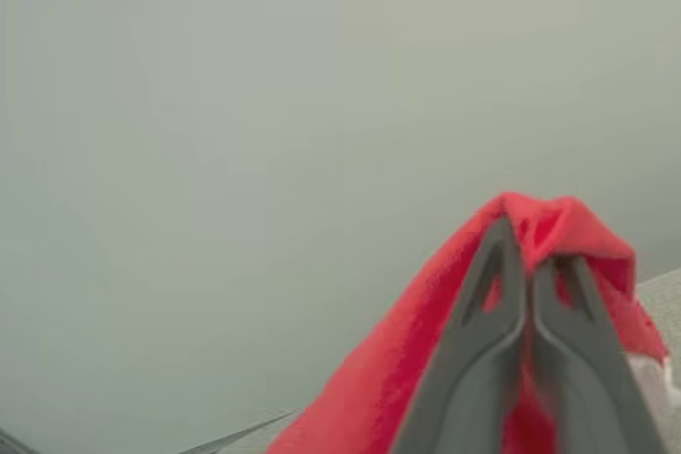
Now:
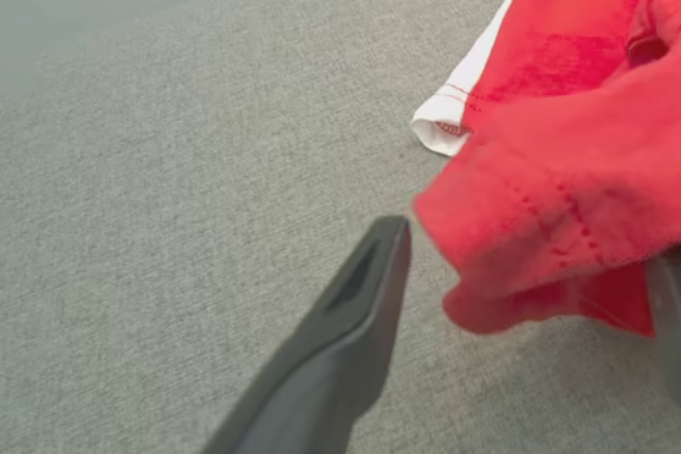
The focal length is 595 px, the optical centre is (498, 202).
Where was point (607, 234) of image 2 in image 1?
out of view
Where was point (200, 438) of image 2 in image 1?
out of view
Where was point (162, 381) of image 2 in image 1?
out of view
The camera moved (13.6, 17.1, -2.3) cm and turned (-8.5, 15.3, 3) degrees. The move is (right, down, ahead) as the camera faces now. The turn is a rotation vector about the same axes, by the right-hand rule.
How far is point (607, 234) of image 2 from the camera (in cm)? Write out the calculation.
Same point in image 1: out of view, so can't triangulate
Estimated depth ≈ 9.4 cm
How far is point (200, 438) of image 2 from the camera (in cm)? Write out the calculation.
Same point in image 1: out of view, so can't triangulate
Estimated depth ≈ 16.2 cm
